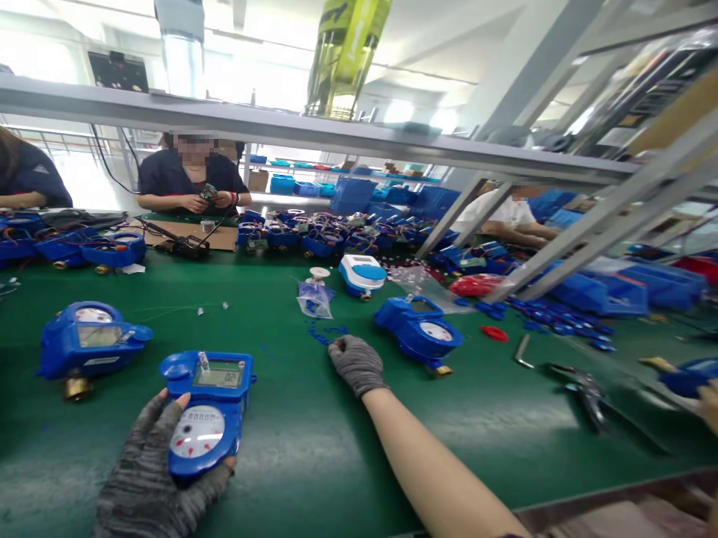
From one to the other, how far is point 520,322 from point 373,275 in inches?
19.57

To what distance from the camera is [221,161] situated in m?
0.905

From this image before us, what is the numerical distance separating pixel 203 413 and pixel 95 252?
1.882 ft

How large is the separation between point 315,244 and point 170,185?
81.0 centimetres

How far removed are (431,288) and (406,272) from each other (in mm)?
106

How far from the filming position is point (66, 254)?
0.371 m

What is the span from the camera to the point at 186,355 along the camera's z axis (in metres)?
0.239

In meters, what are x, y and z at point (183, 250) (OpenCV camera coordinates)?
(-0.607, -0.092, 0.675)

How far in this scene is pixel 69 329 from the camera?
8.00 inches

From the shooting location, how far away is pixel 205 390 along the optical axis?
8.94 inches

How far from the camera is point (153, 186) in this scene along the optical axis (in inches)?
31.76

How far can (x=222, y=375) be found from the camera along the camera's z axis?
25.5 cm

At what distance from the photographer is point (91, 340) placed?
22.1cm

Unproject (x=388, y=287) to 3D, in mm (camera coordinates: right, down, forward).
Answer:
(76, 73, 782)

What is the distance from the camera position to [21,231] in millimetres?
338

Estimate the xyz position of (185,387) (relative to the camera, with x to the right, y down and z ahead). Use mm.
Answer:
(-197, 187, 222)
